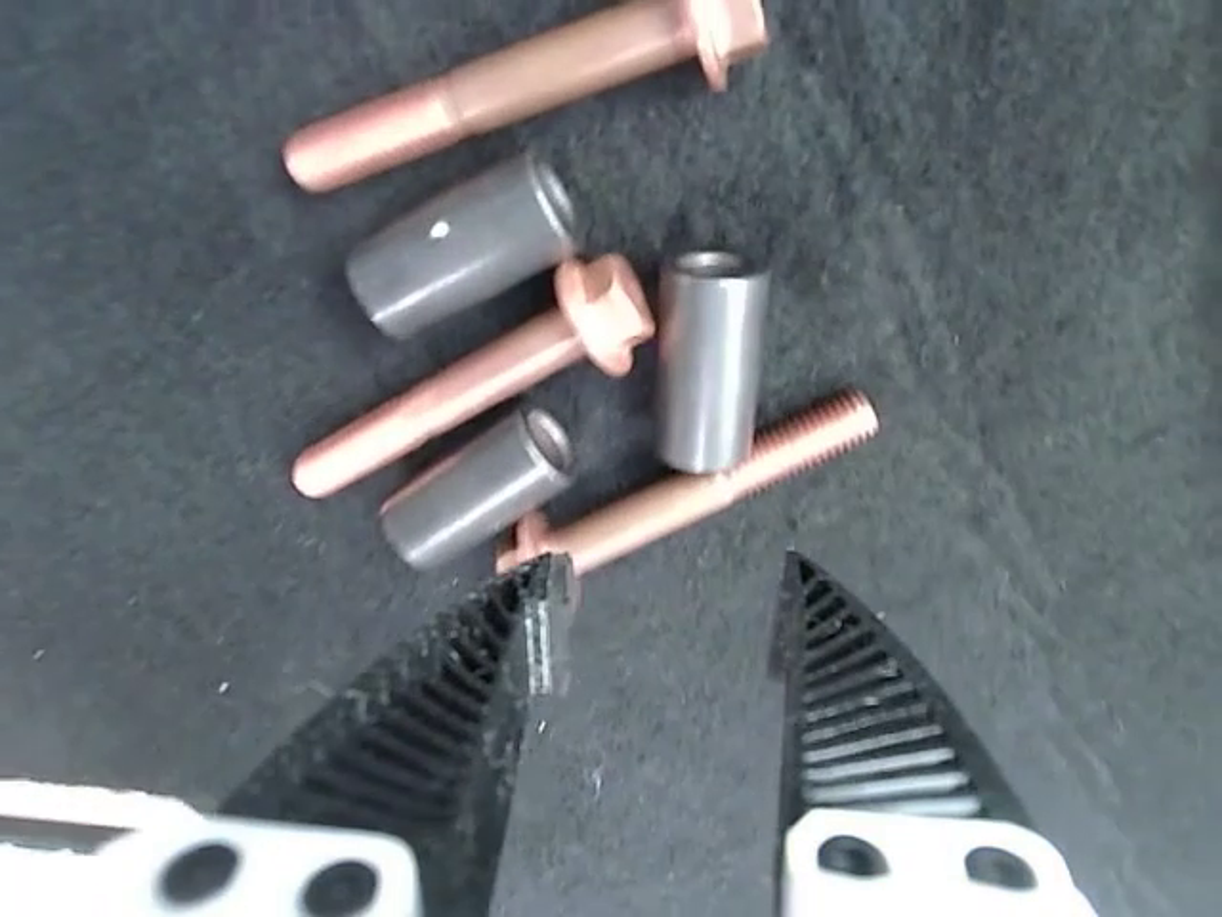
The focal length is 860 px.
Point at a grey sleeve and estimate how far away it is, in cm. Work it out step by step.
Pixel: (709, 360)
Edge pixels: (709, 473), (715, 251)
Span in the image = √((715 − 709)² + (473 − 251)²) = 222 px
Physical span ≈ 4.0 cm
Distance = focal length × physical span ÷ span in the image = 860 × 4.0 ÷ 222 = 15.5 cm
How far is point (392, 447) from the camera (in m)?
0.167
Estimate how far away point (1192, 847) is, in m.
0.214
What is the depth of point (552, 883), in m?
0.229
